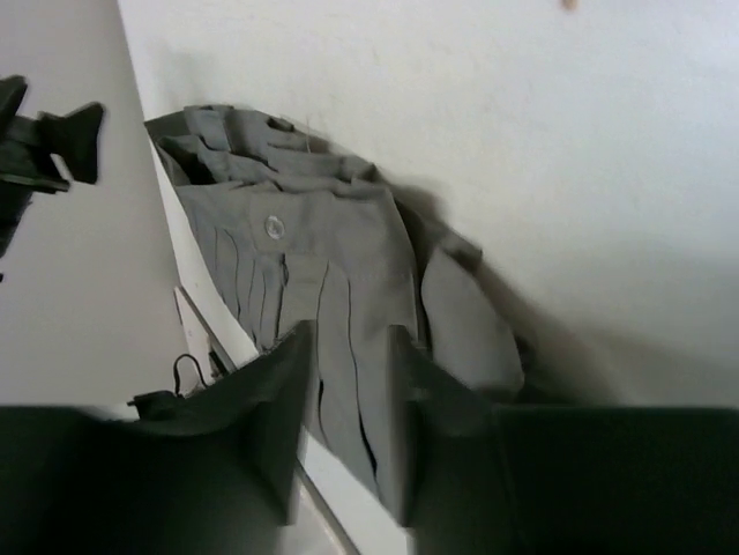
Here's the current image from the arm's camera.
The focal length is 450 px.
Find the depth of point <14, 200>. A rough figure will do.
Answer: 41 cm
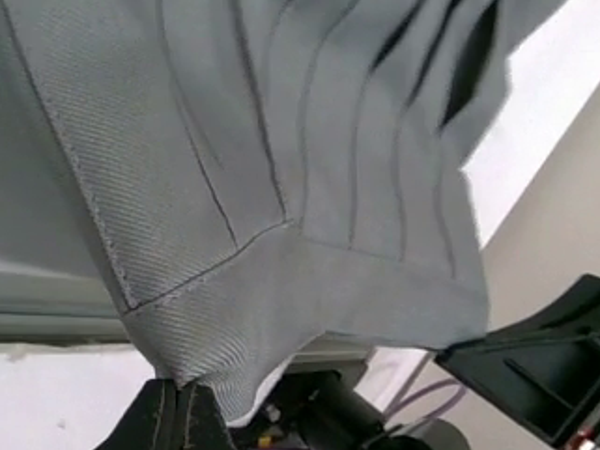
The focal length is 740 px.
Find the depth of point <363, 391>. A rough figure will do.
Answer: 76 cm
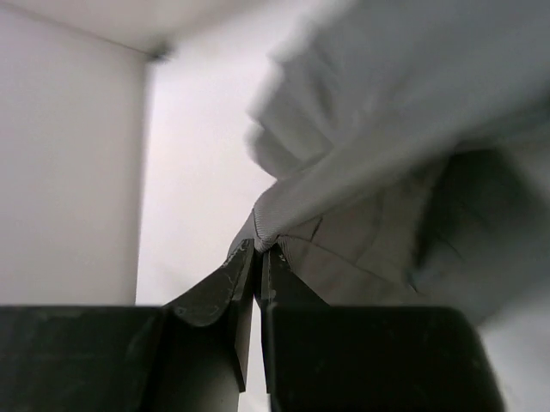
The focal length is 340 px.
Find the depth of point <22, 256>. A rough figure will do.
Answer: 75 cm
